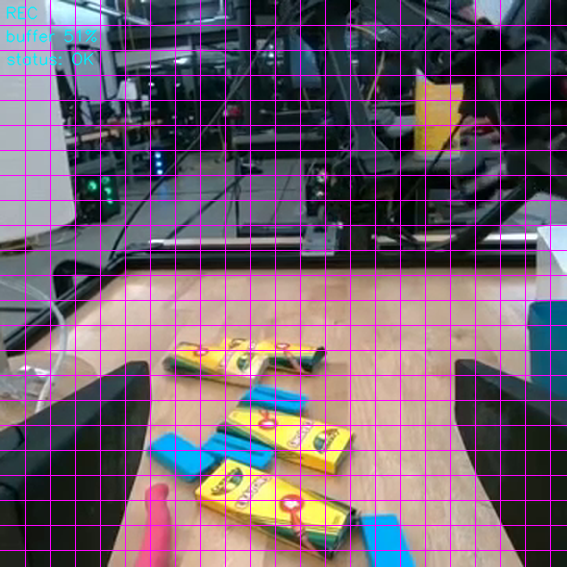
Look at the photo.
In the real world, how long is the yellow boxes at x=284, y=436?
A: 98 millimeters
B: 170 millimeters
A
